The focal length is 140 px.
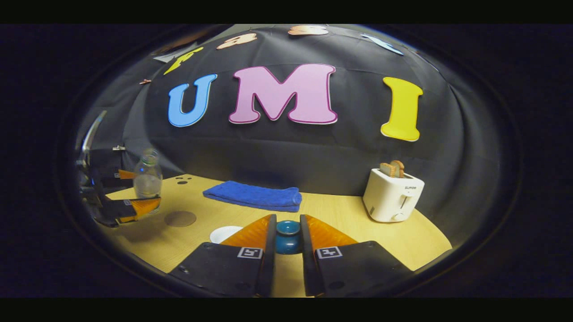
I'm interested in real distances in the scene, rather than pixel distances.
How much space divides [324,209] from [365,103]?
41.7 centimetres

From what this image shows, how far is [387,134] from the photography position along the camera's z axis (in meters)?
0.343

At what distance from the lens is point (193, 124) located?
18.41 inches

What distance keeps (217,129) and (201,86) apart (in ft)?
0.918

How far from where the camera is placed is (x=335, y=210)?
0.397m

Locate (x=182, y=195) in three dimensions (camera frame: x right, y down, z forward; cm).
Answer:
(-41.7, 10.9, 40.6)

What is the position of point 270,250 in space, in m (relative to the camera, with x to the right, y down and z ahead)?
(-0.011, 0.059, 0.074)

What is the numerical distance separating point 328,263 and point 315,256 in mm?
12

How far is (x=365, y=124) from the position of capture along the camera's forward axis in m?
0.354

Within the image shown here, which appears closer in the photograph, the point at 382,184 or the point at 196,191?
the point at 382,184

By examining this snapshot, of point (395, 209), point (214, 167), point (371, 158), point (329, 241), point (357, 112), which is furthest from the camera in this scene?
point (214, 167)

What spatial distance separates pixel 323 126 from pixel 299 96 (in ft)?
0.445

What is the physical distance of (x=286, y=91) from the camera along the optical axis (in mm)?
358

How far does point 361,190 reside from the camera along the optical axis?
463 millimetres

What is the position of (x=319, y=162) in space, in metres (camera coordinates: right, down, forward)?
(0.110, -0.037, 0.449)

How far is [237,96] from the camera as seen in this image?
0.388m

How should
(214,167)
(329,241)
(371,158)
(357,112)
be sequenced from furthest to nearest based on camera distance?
(214,167)
(371,158)
(357,112)
(329,241)

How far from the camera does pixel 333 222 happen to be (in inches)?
13.15

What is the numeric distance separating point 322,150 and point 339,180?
144mm

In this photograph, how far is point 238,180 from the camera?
558mm

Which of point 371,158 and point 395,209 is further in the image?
point 371,158

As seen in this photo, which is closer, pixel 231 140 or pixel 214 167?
pixel 231 140

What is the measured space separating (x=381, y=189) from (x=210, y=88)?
733 mm
